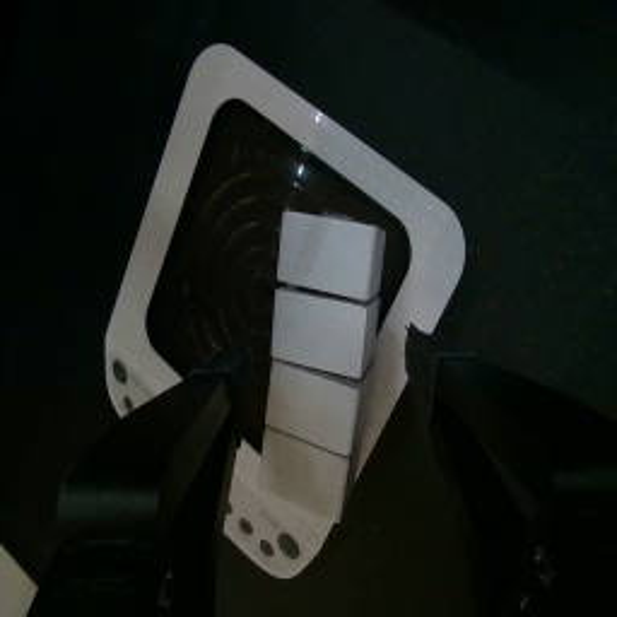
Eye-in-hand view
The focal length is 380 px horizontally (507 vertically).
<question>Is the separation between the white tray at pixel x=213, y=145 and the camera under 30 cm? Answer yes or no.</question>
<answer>yes</answer>
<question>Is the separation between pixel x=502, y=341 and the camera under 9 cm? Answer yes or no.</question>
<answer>no</answer>
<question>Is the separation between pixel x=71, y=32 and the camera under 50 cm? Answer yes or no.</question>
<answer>yes</answer>
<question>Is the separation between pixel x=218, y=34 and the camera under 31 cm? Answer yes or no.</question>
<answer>yes</answer>
